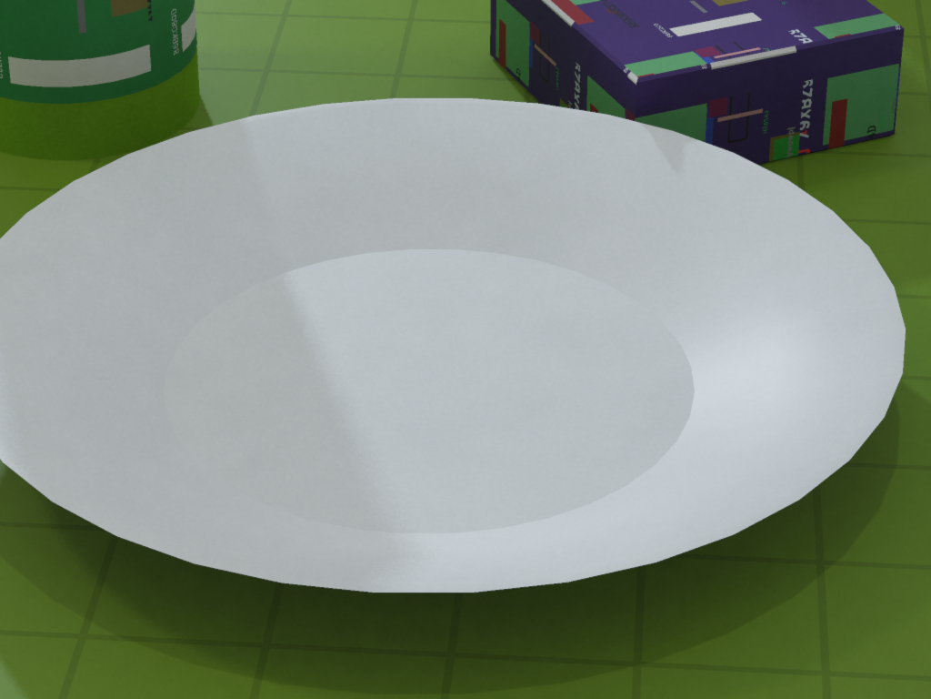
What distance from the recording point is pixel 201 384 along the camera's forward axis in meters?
0.558

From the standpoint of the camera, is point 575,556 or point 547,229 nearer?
point 575,556

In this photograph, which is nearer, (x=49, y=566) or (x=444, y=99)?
(x=49, y=566)

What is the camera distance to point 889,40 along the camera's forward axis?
64.5 centimetres

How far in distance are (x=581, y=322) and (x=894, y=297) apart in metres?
0.067

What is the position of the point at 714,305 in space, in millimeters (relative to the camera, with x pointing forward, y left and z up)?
(577, -52, 9)

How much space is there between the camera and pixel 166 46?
25.54 inches

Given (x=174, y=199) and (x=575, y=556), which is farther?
(x=174, y=199)

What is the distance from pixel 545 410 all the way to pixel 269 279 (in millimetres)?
79

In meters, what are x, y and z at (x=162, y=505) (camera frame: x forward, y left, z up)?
(0.505, 0.056, -0.029)

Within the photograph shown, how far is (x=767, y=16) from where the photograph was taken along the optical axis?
2.129ft

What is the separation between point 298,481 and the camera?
52.8 cm

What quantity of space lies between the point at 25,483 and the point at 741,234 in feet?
0.537

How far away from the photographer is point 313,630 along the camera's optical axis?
495mm

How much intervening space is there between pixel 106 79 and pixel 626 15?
124 mm

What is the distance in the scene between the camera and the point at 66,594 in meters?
0.504

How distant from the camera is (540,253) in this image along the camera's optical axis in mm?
602
